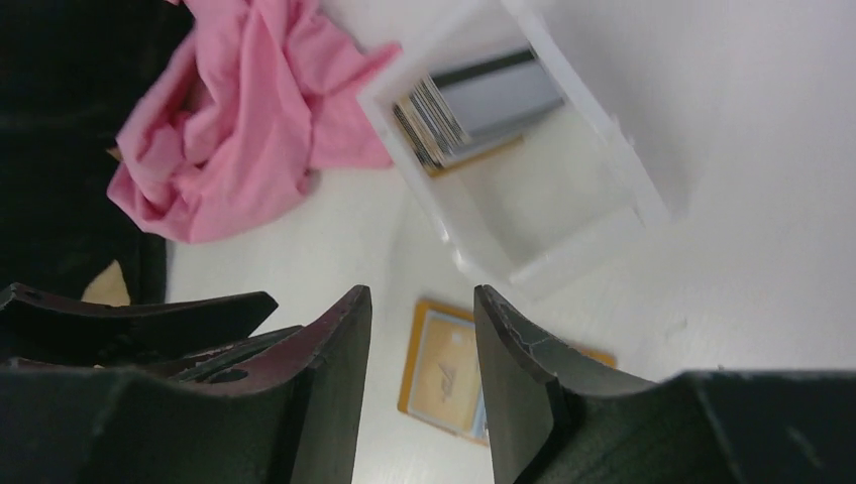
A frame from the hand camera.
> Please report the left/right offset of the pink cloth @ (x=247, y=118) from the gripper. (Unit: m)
0.156 m to the left.
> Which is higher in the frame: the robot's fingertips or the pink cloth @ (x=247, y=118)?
The pink cloth @ (x=247, y=118).
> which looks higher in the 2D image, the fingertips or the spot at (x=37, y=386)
The fingertips.
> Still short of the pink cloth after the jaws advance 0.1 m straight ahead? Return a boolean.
True
